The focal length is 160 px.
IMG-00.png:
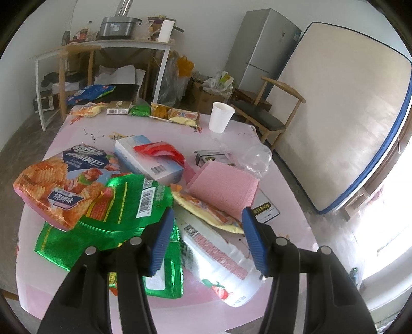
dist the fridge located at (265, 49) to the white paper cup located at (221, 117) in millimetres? 1669
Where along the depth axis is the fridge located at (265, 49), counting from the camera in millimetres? 1315
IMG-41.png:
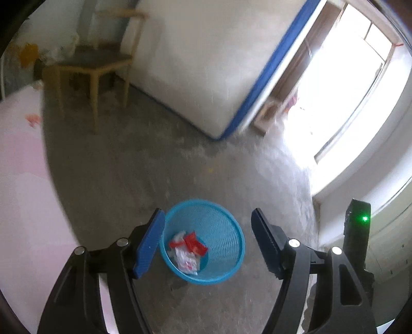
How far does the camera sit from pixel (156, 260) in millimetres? 470
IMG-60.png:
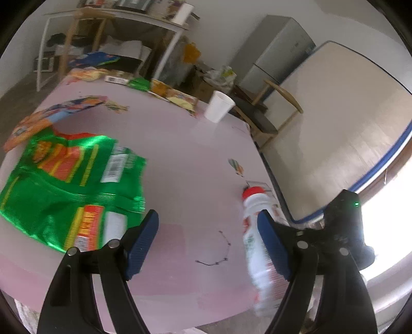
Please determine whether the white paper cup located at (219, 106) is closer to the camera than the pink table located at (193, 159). No
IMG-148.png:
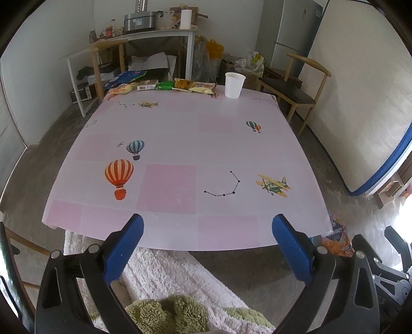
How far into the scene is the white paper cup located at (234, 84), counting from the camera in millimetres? 460
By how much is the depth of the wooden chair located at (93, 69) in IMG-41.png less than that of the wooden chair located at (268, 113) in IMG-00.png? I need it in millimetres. 729
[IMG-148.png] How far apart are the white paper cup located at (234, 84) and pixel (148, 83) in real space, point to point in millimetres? 307
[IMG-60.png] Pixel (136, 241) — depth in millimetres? 77
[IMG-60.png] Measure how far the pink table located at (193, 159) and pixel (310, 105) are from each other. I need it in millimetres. 1508
